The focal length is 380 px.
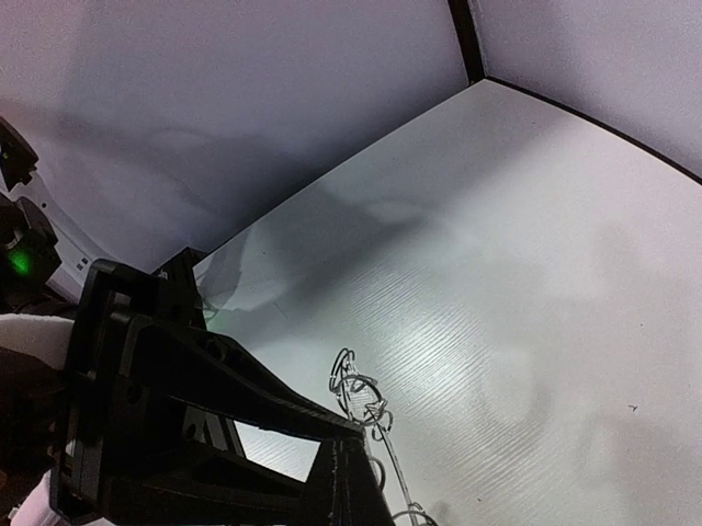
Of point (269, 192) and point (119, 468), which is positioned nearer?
point (119, 468)

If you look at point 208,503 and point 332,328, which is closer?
point 208,503

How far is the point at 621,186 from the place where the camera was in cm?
40.9

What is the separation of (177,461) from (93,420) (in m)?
0.04

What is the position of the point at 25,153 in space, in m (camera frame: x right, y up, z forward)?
(-0.366, 0.128, 0.317)

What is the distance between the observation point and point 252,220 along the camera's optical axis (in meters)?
0.74

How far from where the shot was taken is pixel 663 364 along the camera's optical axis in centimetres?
27.1

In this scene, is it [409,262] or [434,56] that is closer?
[409,262]

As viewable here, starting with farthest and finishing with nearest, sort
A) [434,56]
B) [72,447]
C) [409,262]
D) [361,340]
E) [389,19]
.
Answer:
[434,56] → [389,19] → [409,262] → [361,340] → [72,447]

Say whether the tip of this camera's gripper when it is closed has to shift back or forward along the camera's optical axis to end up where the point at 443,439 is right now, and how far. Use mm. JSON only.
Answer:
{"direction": "forward", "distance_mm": 236}

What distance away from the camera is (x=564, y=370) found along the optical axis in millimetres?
319

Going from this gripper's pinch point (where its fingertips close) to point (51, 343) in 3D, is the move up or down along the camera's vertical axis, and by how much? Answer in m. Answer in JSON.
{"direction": "up", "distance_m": 0.026}

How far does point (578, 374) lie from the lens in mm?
310

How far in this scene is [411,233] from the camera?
50.8 centimetres

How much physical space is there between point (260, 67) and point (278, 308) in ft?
1.31

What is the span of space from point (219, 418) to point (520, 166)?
1.811ft

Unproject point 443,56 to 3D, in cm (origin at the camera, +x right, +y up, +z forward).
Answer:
(21.7, 43.9, 69.2)

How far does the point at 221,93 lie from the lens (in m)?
0.57

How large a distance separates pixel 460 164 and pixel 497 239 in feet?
0.54

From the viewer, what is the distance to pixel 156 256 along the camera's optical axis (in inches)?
27.17

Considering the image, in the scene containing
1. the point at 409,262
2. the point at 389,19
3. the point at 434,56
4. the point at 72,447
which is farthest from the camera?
the point at 434,56

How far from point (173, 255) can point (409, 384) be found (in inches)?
21.29

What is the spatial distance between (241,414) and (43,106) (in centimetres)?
63.0

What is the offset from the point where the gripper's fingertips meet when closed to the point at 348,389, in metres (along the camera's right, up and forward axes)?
(0.008, -0.088, 0.309)

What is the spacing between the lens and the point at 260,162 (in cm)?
67.4

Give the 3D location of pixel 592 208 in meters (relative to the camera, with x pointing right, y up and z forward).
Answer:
(0.329, 0.072, 0.412)

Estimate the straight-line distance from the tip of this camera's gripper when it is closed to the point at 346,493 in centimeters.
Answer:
2.5
